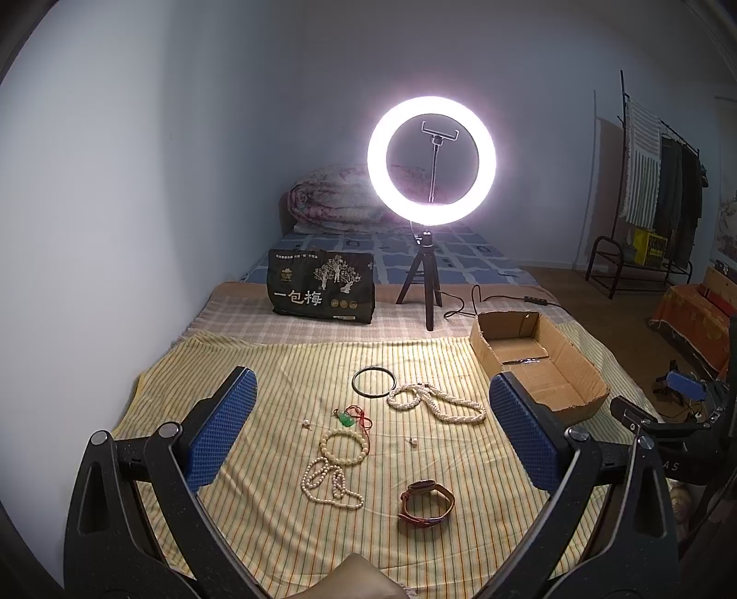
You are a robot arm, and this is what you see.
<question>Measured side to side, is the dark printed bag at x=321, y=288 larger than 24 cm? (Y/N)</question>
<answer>N.</answer>
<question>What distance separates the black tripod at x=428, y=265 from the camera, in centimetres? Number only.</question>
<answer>59.2</answer>
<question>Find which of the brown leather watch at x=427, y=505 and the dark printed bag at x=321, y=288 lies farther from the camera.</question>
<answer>dark printed bag</answer>
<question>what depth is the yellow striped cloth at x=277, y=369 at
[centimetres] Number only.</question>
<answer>45.9</answer>
